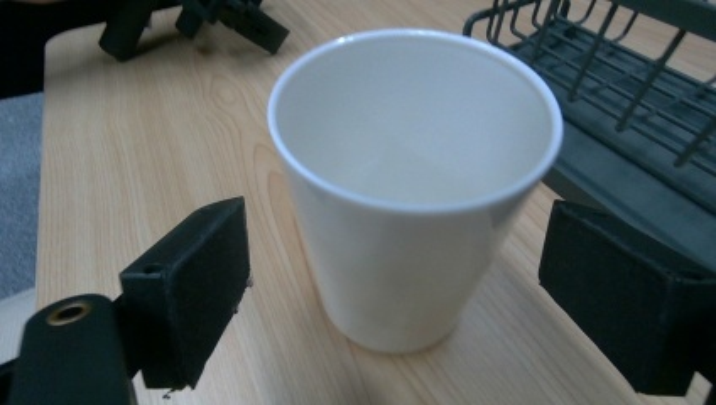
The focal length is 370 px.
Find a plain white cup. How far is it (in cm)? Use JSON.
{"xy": [416, 118], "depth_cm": 13.0}
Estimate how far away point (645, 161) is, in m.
0.184
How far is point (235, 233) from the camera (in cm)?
8.6
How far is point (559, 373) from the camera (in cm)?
14.5
